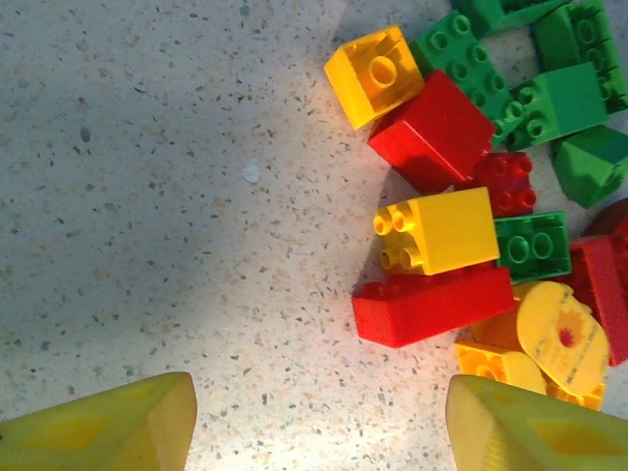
- Of the green brick at (x=534, y=242) and the yellow lego at (x=372, y=72), which is closer to the fingertips on the gripper? Return JSON.
- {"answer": "yellow lego"}
- The yellow brick at (x=435, y=233) left of gripper? Return JSON.
- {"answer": false}
- Will the fingertips go beyond the yellow brick at (x=435, y=233) if the gripper is pushed forward 42 millimeters? Return JSON.
- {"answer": false}
- Down or up in the picture: which way must the yellow lego at (x=372, y=72) go to end up at the yellow brick at (x=435, y=233)? Return JSON.
- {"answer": "down"}
